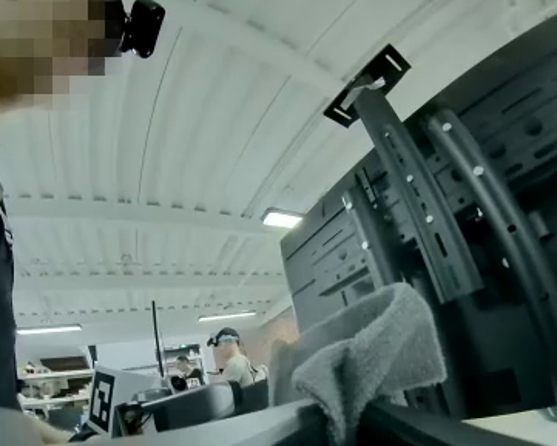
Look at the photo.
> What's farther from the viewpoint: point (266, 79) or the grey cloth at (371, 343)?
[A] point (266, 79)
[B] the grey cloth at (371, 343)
[A]
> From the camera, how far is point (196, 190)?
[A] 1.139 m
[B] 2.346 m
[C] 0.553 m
[B]
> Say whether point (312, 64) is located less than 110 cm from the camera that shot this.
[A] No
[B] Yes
[A]
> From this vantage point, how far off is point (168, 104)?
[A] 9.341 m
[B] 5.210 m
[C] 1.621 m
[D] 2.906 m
[C]
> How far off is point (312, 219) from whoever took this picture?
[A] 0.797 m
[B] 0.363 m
[A]
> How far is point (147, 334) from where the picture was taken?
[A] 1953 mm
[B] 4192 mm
[B]
